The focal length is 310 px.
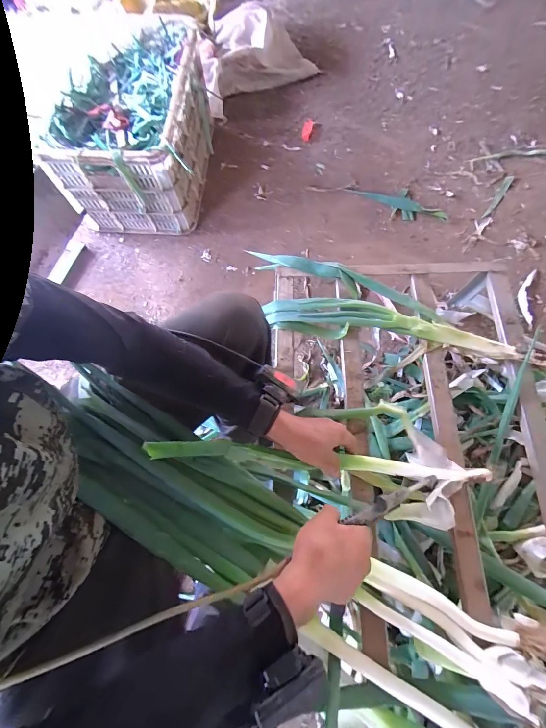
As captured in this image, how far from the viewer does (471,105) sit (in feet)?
4.512

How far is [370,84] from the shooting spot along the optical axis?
140.1cm

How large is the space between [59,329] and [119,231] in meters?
1.021

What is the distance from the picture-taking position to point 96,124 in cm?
96.6

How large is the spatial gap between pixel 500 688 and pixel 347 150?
1.592 m

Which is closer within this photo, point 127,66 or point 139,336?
point 139,336

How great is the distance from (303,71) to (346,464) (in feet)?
5.601

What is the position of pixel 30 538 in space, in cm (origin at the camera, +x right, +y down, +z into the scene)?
(-22.0, 15.9, 27.7)

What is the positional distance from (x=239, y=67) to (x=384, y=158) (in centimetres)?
73.2

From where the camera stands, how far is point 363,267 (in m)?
0.771

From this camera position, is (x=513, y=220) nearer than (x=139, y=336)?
No

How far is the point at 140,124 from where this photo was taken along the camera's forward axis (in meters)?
0.938

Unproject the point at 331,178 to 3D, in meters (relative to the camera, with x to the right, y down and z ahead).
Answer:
(0.232, -0.740, 1.217)

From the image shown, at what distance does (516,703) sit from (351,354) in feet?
1.932

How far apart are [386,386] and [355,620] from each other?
0.570 meters

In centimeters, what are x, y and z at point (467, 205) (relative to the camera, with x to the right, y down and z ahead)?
(74.7, -60.8, 117.0)

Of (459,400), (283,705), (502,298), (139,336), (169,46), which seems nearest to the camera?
(283,705)

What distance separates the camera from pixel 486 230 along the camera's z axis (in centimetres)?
112.1

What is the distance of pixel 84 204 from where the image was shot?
3.381 ft

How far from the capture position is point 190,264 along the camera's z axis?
1.108 meters

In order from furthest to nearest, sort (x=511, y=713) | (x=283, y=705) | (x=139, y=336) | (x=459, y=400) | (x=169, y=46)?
(x=169, y=46), (x=459, y=400), (x=511, y=713), (x=139, y=336), (x=283, y=705)

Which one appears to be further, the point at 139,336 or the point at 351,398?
the point at 351,398

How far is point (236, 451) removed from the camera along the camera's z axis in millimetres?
431
